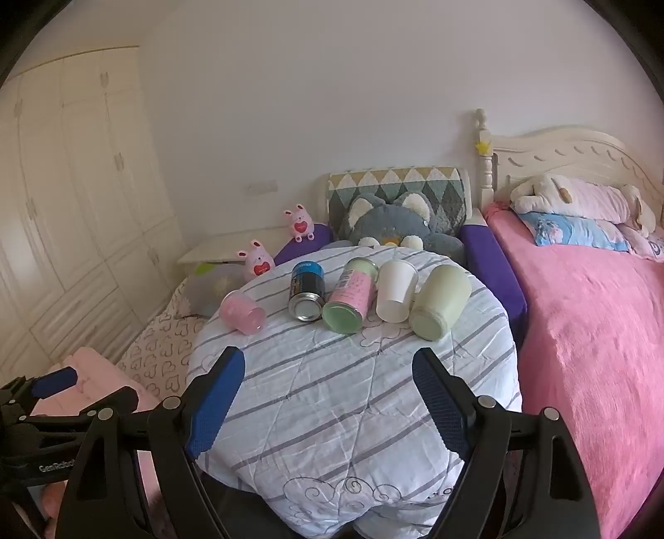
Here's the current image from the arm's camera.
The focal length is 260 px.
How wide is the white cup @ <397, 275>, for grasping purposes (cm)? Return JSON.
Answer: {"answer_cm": 5.5}
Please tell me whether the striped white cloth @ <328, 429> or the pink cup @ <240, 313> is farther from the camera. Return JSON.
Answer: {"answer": "pink cup"}
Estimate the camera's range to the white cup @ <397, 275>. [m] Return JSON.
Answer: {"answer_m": 0.393}
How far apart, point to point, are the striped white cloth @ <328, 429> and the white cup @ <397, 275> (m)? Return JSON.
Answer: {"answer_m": 0.248}
